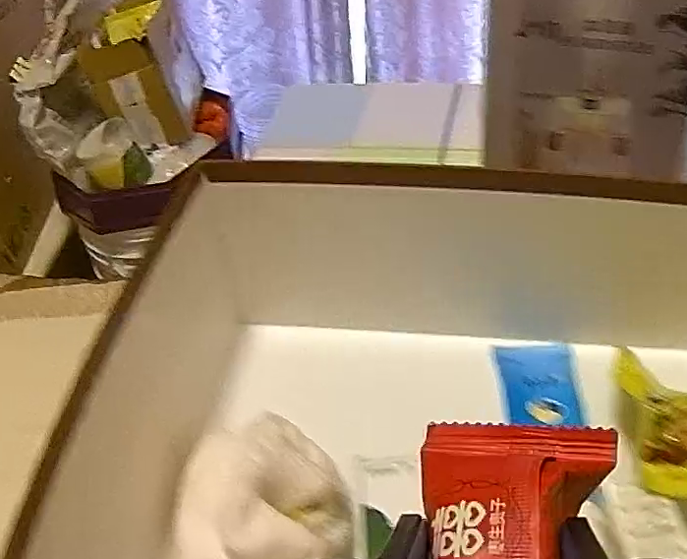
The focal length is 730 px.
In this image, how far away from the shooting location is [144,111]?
99.8cm

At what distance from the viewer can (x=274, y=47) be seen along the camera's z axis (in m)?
1.551

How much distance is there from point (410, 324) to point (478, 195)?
0.324 feet

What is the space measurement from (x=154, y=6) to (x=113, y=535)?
875 millimetres

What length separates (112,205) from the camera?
40.11 inches

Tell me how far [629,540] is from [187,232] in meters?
0.248

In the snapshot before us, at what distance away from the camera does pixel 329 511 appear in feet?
1.005

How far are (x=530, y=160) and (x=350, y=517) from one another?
0.264 metres

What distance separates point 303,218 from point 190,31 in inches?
51.79

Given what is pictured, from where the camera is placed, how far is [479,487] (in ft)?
0.482

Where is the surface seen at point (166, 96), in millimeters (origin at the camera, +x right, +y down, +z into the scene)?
(-257, -258, 1001)

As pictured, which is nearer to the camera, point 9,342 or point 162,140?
point 9,342

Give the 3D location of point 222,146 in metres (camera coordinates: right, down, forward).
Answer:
(-0.186, -0.200, 1.083)

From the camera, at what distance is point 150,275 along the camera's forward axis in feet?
1.057

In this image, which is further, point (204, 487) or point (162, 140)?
point (162, 140)

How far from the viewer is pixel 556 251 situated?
35.7cm

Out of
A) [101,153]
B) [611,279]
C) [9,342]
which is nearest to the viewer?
[611,279]

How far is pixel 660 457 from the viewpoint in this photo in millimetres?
289

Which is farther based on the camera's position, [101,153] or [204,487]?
[101,153]

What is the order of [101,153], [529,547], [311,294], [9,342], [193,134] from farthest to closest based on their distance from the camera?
[193,134] > [101,153] > [9,342] > [311,294] > [529,547]

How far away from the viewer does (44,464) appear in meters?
0.243

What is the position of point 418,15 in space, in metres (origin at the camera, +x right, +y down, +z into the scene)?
(0.136, -0.547, 1.446)

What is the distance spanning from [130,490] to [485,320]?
21.2 cm
